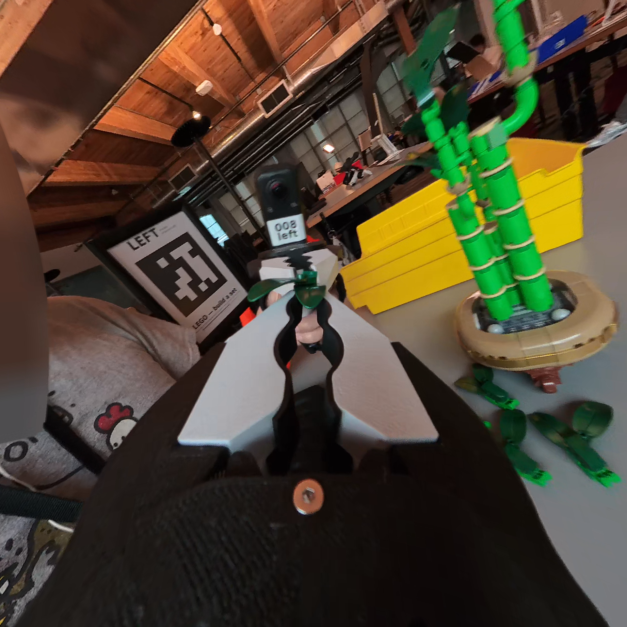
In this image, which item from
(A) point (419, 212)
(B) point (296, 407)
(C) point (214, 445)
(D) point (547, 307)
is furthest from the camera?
(A) point (419, 212)

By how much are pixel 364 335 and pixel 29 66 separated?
12.321 ft

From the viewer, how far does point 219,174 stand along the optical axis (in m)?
2.478

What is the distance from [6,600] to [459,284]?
502 millimetres

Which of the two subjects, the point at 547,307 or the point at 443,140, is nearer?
the point at 443,140

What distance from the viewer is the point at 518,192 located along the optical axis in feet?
0.523

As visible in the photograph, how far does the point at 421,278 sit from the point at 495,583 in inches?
14.51

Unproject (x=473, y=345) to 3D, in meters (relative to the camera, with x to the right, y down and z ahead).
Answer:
(0.127, 0.025, 0.209)

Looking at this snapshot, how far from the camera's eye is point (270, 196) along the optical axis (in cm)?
26.9

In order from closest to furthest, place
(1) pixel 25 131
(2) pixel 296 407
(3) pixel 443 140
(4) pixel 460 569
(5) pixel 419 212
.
(4) pixel 460 569 → (3) pixel 443 140 → (2) pixel 296 407 → (5) pixel 419 212 → (1) pixel 25 131

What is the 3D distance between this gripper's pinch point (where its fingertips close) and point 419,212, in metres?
0.443

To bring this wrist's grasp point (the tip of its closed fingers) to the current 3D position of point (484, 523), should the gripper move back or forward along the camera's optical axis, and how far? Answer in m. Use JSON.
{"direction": "back", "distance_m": 0.106}

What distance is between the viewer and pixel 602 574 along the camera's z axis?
125 millimetres

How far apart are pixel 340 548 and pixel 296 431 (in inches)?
10.27

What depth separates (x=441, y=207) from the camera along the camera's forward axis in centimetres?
48.7

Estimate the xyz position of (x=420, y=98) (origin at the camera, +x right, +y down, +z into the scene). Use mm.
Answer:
(57, -114, 140)

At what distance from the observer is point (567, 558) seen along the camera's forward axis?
13.4cm

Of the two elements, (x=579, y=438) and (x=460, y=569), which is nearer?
(x=460, y=569)

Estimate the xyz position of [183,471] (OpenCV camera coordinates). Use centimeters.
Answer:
(-2.9, 3.5, 5.8)

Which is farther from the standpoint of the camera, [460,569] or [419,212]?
[419,212]

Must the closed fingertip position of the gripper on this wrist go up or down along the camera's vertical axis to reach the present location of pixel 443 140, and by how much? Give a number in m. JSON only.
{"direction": "up", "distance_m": 0.080}

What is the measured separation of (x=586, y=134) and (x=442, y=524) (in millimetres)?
3371

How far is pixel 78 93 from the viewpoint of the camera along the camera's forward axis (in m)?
2.318

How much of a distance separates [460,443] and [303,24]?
738.6 centimetres

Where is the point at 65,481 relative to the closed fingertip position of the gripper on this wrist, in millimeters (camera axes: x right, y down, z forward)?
(-204, 153, 65)

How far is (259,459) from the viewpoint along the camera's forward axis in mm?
73

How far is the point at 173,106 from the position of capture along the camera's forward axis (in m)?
4.762
